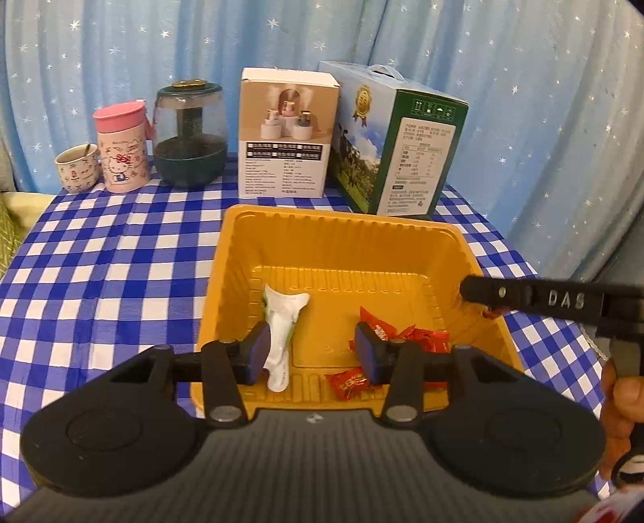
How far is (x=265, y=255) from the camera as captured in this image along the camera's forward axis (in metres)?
0.332

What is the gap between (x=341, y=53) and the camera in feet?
1.635

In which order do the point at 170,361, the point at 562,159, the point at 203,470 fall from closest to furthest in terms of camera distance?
the point at 203,470
the point at 170,361
the point at 562,159

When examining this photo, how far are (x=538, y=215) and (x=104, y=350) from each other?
1151mm

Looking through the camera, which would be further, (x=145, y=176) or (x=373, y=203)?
(x=145, y=176)

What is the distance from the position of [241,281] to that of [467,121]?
0.700 metres

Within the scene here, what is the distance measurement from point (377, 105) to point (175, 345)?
14.12 inches

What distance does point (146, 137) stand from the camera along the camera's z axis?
43.4cm

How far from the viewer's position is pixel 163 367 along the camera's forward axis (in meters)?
0.077

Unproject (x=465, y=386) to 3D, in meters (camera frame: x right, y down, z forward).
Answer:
(0.040, 0.035, 0.066)

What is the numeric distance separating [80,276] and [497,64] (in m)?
0.916

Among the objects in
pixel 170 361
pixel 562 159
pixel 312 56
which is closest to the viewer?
pixel 170 361

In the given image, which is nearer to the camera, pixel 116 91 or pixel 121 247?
pixel 121 247

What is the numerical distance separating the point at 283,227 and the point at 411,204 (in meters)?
0.216

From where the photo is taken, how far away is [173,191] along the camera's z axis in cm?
44.1

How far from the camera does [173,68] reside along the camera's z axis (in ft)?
1.792

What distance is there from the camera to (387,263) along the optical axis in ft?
1.158

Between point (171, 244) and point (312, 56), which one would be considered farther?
point (312, 56)

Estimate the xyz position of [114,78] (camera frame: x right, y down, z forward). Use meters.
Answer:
(-0.518, -0.459, 0.552)

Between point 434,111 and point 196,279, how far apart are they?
354mm

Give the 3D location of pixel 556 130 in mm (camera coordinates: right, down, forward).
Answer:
(741, -380, 632)

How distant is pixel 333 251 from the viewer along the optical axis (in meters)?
0.337

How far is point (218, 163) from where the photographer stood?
0.447m
